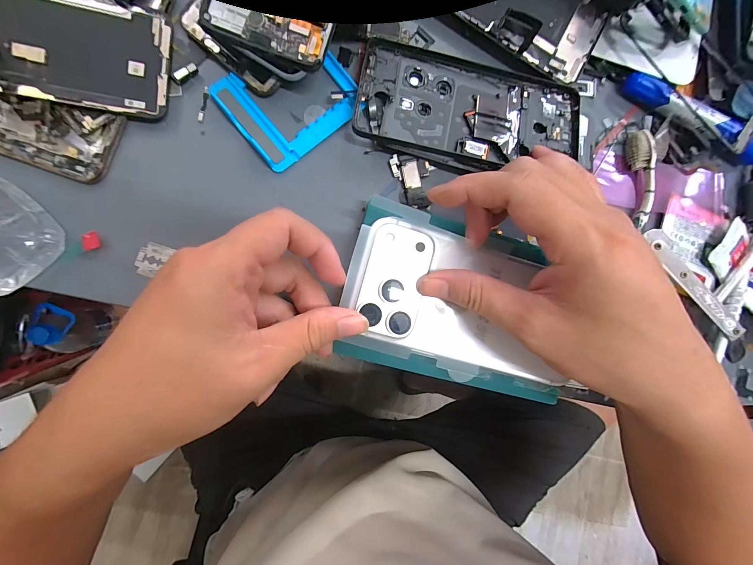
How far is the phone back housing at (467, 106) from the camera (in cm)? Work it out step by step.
Opposite edges: (356, 92), (582, 148)
Physical size across the line of sight ≈ 16.9 cm
Size in pixels = √((582 − 356)² + (148 − 92)²) = 233 px
Focal length ≈ 320 px
Distance from the camera = focal length × physical size / size in pixels = 320 × 16.9 / 233 = 23.2 cm
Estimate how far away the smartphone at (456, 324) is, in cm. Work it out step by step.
Opposite edges: (368, 328), (565, 381)
Physical size across the line of sight ≈ 13.4 cm
Size in pixels = √((565 − 368)² + (381 − 328)²) = 204 px
Distance from the camera = focal length × physical size / size in pixels = 320 × 13.4 / 204 = 21.0 cm
